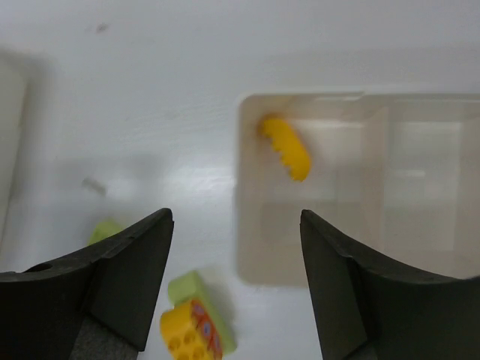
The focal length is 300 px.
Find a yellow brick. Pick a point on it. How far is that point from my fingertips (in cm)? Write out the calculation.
Where the fingertips would meet: pixel (234, 215), depth: about 14.9 cm
Yellow brick: pixel (286, 147), depth: about 25.8 cm
Ahead = object depth - fingertip depth = 25.8 - 14.9 = 10.9 cm
Right of the fingertips: about 4.0 cm
Down from the fingertips: about -4.6 cm
Total distance = sqrt(ahead^2 + right^2 + down^2) = sqrt(10.9^2 + 4.0^2 + (-4.6)^2) = 12.5 cm
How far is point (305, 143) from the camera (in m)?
0.282
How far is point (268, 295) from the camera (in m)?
0.298
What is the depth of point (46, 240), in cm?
32.3
